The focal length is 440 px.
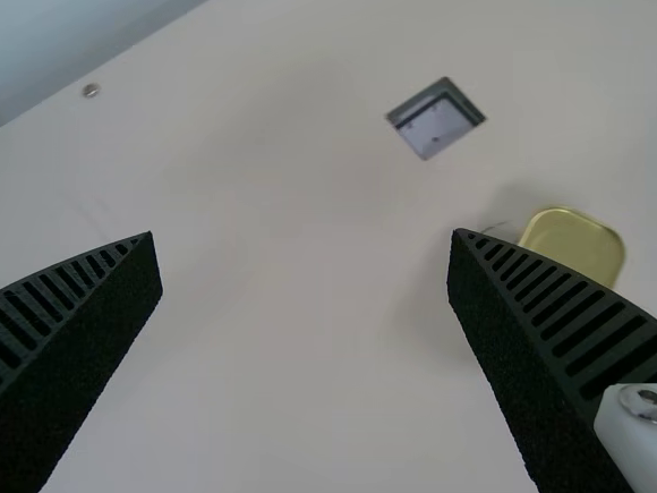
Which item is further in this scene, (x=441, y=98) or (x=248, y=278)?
(x=441, y=98)

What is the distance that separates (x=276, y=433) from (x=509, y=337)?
0.236 m

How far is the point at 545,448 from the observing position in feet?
0.259

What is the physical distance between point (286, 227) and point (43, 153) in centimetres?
23.0

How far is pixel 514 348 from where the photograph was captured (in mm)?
89

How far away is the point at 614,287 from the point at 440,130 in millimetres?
164

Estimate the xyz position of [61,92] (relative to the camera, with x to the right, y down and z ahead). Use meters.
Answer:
(-0.243, -0.140, 0.398)

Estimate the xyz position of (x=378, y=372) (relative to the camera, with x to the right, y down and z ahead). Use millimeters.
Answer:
(34, 84, 295)

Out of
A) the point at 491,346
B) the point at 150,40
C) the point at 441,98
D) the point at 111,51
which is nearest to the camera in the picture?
the point at 491,346

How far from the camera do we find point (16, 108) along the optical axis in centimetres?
43.5

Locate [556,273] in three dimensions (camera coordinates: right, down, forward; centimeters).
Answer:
(5.1, 0.6, 9.7)

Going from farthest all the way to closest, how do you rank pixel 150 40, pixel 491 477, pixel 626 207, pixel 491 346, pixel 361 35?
pixel 150 40
pixel 361 35
pixel 626 207
pixel 491 477
pixel 491 346

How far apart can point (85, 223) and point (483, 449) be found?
0.335 m

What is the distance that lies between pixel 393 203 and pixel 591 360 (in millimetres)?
255

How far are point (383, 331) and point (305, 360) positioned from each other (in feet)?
0.187

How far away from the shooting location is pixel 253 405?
298 mm

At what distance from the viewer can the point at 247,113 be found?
364 mm

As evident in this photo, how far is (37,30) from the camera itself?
0.393 meters

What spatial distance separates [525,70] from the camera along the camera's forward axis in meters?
0.345

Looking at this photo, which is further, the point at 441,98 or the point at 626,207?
the point at 441,98

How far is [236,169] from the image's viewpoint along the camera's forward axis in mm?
350

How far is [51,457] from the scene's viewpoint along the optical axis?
8.4 centimetres
